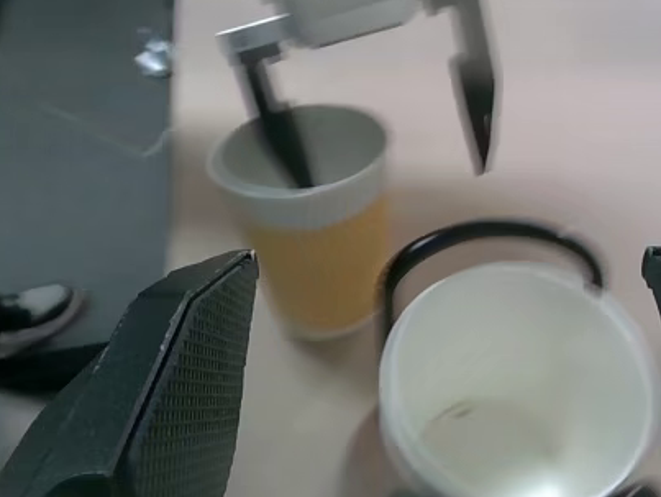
Of the two, the spot at (x=594, y=314) and the spot at (x=197, y=456), the one nearest the camera is the spot at (x=197, y=456).
The spot at (x=469, y=4) has a depth from the camera of 0.237 m.
distance from the spot at (x=361, y=473) to the spot at (x=330, y=450) is roughly 0.017 m
The depth of the spot at (x=330, y=450) is 0.280 m.
Looking at the spot at (x=151, y=461) and the spot at (x=361, y=473), the camera sits closer to the spot at (x=151, y=461).
